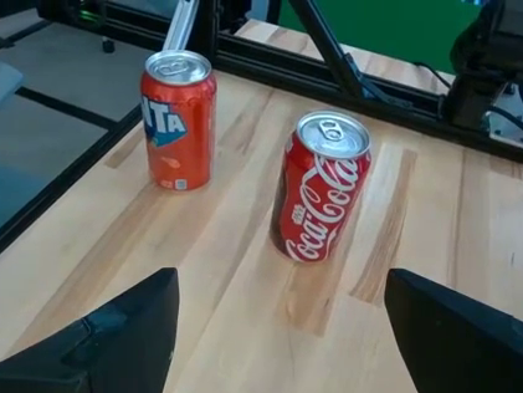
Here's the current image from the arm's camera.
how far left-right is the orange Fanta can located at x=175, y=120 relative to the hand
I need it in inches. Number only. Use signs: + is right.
-3.1
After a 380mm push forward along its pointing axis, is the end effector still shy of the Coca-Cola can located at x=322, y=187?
nope
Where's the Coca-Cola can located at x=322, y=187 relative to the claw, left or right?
right
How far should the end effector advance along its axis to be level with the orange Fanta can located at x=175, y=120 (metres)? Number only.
0.252
